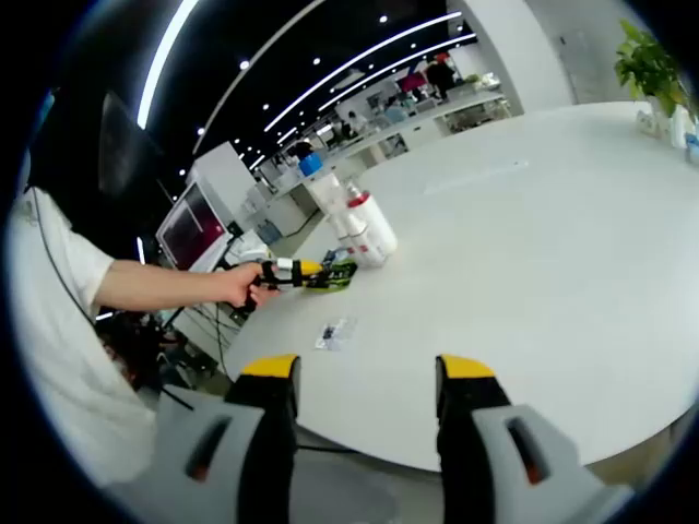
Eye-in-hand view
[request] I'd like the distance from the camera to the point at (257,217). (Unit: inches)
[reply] 156.9in
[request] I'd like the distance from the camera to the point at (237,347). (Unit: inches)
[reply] 18.5in
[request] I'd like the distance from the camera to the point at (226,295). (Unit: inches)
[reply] 15.0in
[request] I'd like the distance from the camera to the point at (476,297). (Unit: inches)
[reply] 10.1in
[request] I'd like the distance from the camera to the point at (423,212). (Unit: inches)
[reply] 19.5in
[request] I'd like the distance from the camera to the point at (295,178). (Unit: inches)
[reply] 127.9in
